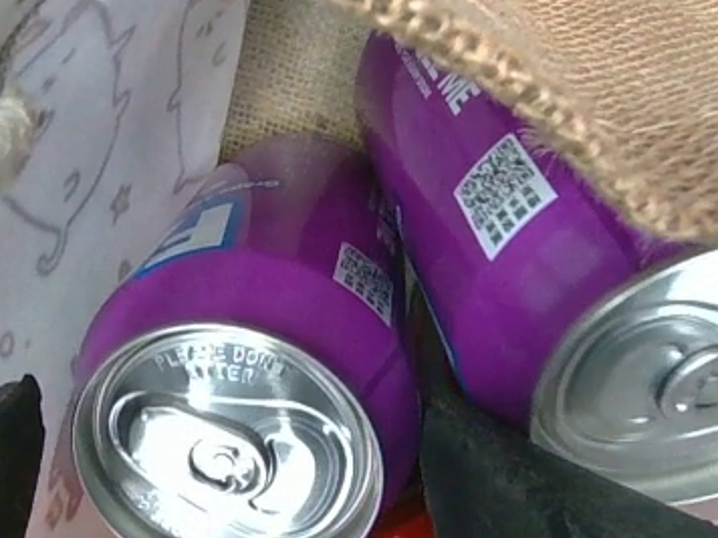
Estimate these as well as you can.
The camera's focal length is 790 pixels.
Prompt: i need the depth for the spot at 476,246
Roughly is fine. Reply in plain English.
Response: Along the camera's viewing axis, the spot at 476,246 is 12 cm out.

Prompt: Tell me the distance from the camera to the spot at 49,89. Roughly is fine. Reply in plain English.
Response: The spot at 49,89 sits 12 cm from the camera.

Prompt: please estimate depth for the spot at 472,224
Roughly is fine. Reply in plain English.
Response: In this image, the depth of the spot at 472,224 is roughly 13 cm.

